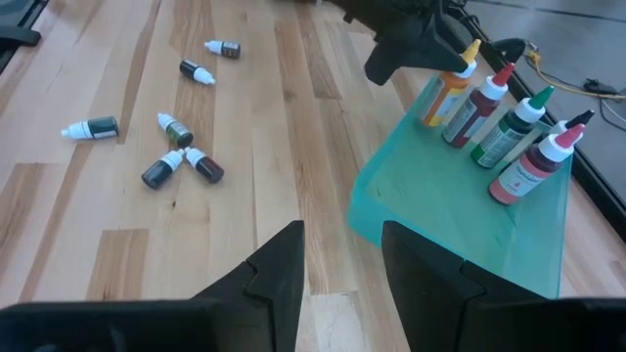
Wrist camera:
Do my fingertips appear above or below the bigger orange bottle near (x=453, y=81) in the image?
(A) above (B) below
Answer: B
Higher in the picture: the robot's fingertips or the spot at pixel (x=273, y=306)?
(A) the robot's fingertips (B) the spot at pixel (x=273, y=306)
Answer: A
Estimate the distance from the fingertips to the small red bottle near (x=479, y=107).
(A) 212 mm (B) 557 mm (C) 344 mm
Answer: C
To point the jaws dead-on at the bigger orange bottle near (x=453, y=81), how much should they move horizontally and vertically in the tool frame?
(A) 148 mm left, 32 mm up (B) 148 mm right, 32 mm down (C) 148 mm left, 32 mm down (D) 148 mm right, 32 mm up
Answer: D
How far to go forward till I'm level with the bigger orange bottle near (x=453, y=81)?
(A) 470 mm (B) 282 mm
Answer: B
